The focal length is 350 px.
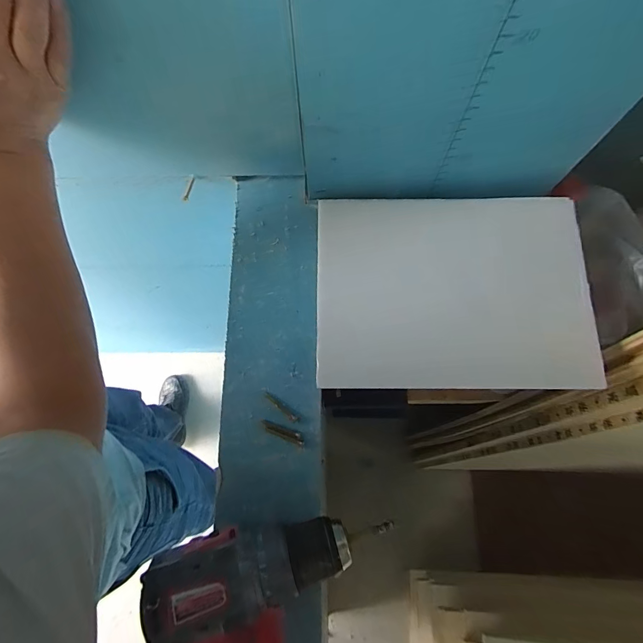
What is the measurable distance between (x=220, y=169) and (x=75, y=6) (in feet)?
0.52

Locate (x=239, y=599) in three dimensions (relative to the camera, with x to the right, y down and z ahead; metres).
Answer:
(-0.053, 0.181, 0.228)

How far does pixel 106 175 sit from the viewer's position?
377 millimetres

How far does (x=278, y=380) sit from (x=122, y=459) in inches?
11.96

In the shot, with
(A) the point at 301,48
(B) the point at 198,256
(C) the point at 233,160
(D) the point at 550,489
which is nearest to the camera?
(A) the point at 301,48

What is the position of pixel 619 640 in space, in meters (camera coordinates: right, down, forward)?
(0.719, 0.769, 0.847)

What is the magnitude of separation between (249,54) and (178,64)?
0.06 m

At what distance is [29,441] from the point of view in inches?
9.58

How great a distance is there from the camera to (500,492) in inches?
59.88

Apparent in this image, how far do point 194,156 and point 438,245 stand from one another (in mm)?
262

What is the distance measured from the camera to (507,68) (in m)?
0.24

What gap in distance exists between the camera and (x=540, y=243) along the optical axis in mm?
339

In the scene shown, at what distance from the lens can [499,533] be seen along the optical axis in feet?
4.22

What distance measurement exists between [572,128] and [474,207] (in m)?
0.10

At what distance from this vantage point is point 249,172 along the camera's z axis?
1.221 ft

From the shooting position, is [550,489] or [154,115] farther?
[550,489]

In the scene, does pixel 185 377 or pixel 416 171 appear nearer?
pixel 416 171

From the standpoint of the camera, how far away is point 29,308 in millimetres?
299

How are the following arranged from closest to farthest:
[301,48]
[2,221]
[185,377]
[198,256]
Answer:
[301,48], [2,221], [198,256], [185,377]

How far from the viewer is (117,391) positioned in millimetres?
867

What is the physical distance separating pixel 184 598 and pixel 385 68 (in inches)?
14.74

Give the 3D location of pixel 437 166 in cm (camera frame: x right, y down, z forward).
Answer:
(10.9, -14.5, 32.8)
